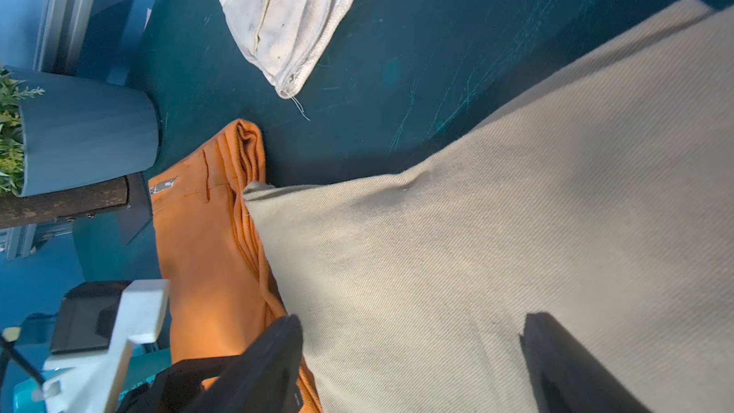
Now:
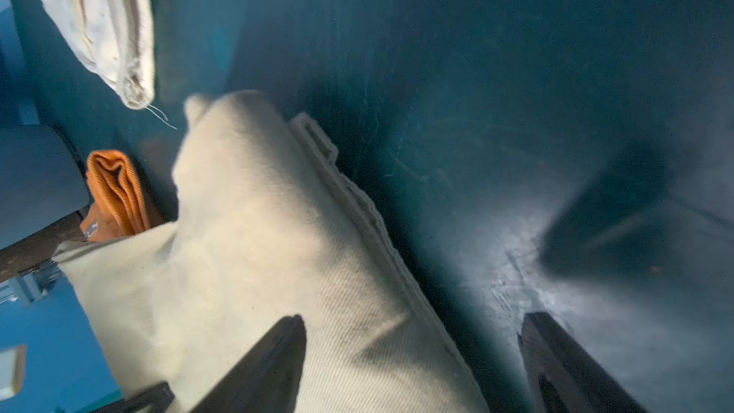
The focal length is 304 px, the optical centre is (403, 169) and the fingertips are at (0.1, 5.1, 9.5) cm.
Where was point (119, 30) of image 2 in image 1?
[302, 40]
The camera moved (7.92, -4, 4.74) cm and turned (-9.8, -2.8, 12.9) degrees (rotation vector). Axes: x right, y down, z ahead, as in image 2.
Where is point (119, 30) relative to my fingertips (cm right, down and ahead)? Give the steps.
Match in image 1: (302, 40)
Lens distortion: small
With the camera's turn undone = (302, 40) rotated by (9.8, 2.8, -12.9) degrees = (276, 4)
Shift in x = 276 − 119 = 157 px
Pixels from centre = 276 − 403 = -127 px
Depth = (focal length × move right − pixels from centre × move ahead) ÷ shift = (304 × 7.92 − (-127) × 4.74) ÷ 157 = (2407.68 − (-601.98)) ÷ 157 = 3009.66 ÷ 157 = 19.2 cm
Right of the camera ≈ -18.1 cm
Down from the camera ≈ -8.2 cm
Offset = (right, down, depth) − fingertips = (-18.1, -8.2, 19.2) − (0.1, 5.1, 9.5) = (-18.2, -13.3, 9.7) cm
Would the fingertips close on that exact spot? no
